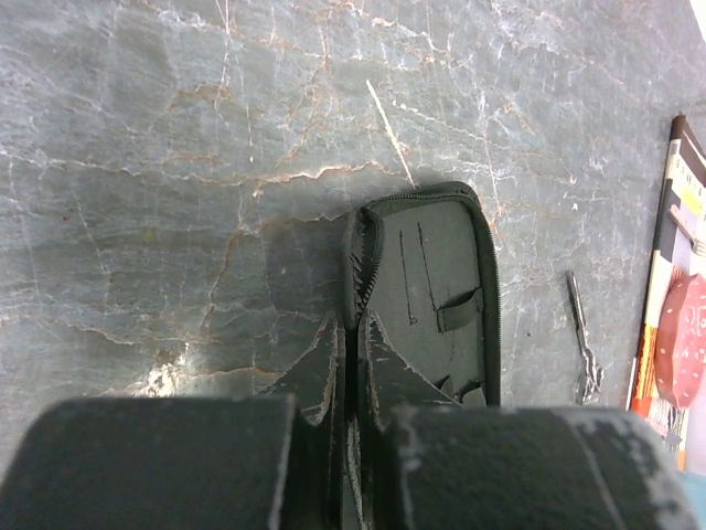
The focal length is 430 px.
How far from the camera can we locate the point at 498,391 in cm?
29.7

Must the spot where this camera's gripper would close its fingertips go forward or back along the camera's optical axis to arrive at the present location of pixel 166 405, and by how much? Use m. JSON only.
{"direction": "back", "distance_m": 0.116}

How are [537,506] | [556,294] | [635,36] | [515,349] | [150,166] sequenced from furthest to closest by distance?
1. [635,36]
2. [556,294]
3. [515,349]
4. [150,166]
5. [537,506]

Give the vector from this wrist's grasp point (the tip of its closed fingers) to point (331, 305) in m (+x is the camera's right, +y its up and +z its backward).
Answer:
(-0.012, -0.001, -0.069)

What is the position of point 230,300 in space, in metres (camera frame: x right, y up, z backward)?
(-0.055, -0.015, -0.183)

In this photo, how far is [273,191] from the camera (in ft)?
0.631

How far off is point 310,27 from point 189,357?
156 mm

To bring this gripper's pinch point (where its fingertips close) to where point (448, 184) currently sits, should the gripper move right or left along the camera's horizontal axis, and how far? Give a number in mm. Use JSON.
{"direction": "right", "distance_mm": 55}

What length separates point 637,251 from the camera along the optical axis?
1.653ft

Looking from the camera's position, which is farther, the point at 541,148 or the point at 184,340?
the point at 541,148

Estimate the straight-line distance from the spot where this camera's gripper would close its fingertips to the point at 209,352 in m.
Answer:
0.070

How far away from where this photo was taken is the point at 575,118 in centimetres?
37.5

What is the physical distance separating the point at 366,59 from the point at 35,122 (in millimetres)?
149

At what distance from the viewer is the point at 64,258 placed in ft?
0.472

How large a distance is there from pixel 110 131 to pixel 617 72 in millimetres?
464

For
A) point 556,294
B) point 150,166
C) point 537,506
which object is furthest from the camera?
point 556,294

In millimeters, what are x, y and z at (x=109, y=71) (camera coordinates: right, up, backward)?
(-86, 68, -148)

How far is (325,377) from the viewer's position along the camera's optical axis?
0.090 m

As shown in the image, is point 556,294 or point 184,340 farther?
point 556,294

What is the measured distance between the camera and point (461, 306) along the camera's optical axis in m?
0.269

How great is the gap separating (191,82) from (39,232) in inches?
3.02

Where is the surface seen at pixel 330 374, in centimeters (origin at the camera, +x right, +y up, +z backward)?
(-0.6, -2.3, -9.2)

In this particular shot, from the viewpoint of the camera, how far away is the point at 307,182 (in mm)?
203

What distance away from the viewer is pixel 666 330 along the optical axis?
1.858ft

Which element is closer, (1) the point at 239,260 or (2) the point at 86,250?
(2) the point at 86,250

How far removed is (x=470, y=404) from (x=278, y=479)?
0.898 ft

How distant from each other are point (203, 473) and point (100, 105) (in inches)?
6.18
